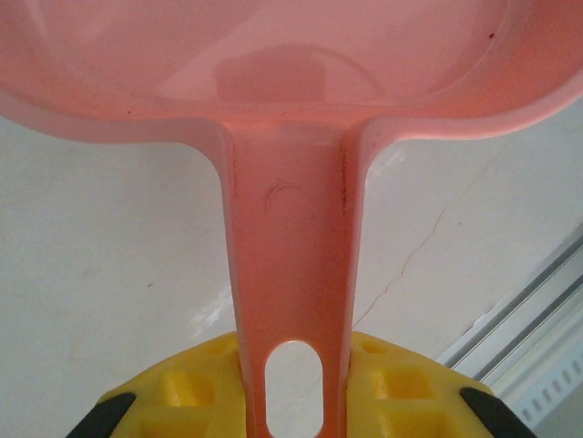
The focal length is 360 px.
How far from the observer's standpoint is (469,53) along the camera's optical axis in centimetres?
9.5

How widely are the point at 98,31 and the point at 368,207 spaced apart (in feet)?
0.472

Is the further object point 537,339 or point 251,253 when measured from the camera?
point 537,339

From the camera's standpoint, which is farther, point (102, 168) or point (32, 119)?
point (102, 168)

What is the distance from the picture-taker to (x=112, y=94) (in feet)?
0.299

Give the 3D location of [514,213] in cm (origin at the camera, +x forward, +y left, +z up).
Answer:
(22.5, -14.1, 0.3)

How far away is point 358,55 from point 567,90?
1.88 inches

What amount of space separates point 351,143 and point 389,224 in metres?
0.143

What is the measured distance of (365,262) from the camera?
0.202 meters

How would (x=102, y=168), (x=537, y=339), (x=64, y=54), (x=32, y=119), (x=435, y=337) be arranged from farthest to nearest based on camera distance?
(x=537, y=339), (x=435, y=337), (x=102, y=168), (x=64, y=54), (x=32, y=119)

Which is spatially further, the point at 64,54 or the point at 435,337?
the point at 435,337

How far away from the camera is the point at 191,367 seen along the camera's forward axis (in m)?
0.072

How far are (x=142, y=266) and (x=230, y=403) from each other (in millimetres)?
122

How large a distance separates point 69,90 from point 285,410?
19.8 centimetres

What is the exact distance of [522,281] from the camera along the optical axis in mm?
243

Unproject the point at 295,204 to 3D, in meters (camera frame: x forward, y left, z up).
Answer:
(0.069, -0.001, 0.003)

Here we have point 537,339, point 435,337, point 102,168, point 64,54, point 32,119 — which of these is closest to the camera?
point 32,119

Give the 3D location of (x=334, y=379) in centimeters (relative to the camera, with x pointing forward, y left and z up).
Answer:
(7.3, -0.9, -3.3)

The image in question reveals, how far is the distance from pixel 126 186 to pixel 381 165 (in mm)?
125

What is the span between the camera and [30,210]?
5.85 inches

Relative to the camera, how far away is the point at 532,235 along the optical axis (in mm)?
235

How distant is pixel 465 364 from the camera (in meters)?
0.246

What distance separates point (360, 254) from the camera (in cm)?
19.9
